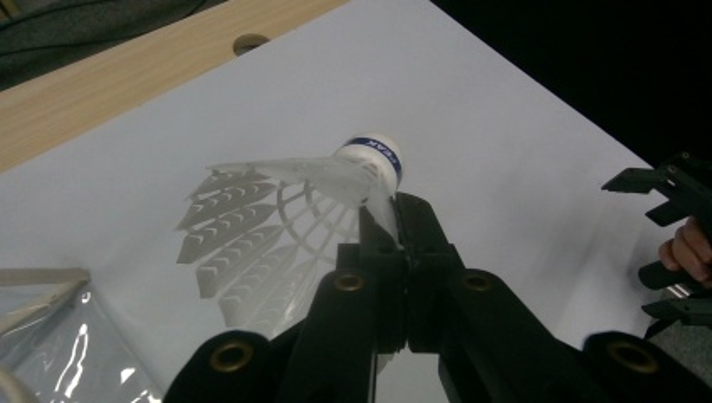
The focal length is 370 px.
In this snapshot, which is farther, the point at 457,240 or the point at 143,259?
the point at 457,240

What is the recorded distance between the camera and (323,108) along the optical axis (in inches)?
15.48

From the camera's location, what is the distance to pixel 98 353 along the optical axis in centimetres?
25.4

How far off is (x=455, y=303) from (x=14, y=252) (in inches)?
13.59

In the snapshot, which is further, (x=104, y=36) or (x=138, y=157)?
(x=104, y=36)

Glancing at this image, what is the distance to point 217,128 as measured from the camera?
35.5cm

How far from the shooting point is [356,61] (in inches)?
17.09

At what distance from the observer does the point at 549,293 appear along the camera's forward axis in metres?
0.347

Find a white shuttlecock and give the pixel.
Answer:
(336, 180)

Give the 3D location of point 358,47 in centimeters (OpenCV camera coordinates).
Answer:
(0.2, -18.8, 44.4)

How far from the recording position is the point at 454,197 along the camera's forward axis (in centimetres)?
37.5

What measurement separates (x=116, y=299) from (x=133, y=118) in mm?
169

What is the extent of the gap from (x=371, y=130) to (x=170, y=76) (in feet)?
0.749

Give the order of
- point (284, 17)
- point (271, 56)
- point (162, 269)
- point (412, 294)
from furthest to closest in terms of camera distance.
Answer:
point (284, 17), point (271, 56), point (162, 269), point (412, 294)

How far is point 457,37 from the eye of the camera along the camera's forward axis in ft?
1.602

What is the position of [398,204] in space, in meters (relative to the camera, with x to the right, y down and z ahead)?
(0.013, 0.001, 0.116)

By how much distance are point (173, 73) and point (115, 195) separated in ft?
0.542

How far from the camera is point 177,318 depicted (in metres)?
0.276
